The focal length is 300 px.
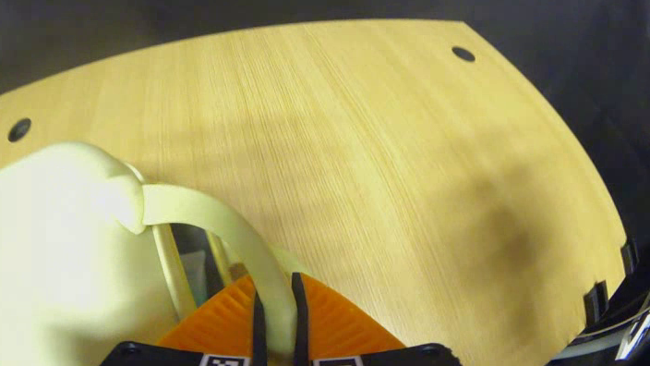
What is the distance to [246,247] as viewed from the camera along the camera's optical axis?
0.433ft

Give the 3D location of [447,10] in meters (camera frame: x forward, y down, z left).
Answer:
(0.500, -0.406, -0.285)

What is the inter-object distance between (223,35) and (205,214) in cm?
44.3

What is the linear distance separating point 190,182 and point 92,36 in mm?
339

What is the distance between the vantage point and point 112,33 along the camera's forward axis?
12.71 inches

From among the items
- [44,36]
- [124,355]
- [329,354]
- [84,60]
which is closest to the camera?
[124,355]

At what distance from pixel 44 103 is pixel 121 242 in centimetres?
46.5

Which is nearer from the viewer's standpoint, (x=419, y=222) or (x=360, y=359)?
(x=360, y=359)

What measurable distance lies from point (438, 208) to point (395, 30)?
408mm

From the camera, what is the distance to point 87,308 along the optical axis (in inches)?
4.23

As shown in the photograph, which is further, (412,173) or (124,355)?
(412,173)

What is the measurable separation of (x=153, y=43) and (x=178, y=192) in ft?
1.372

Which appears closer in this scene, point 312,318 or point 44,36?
point 312,318

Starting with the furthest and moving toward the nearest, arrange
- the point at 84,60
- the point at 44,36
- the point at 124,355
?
the point at 84,60 → the point at 44,36 → the point at 124,355

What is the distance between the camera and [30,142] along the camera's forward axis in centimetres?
29.5

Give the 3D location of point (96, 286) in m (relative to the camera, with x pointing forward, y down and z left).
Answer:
(0.114, 0.068, 0.117)

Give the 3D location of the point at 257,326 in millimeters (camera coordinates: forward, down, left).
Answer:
(100, 64, 24)

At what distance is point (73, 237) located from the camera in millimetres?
115

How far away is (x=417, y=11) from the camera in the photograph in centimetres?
49.3

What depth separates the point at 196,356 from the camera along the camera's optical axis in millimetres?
70

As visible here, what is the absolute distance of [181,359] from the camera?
0.067 metres

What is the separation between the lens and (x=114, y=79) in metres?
0.362

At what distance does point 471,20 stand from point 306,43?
1.412ft
